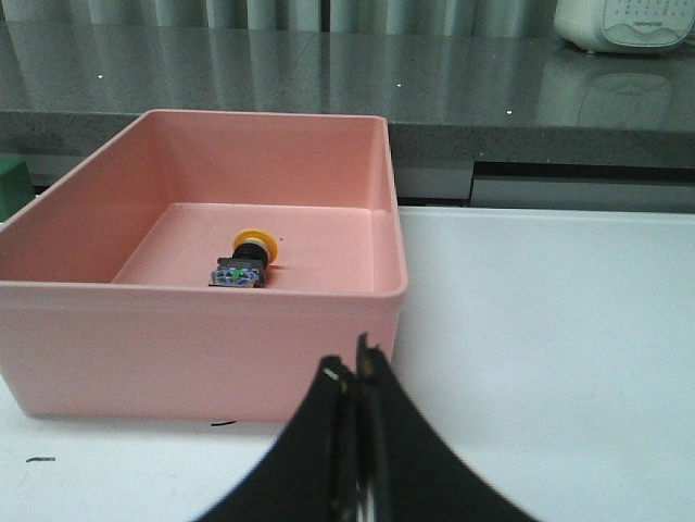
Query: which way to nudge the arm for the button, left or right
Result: left
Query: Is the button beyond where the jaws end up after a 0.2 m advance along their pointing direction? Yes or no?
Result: Yes
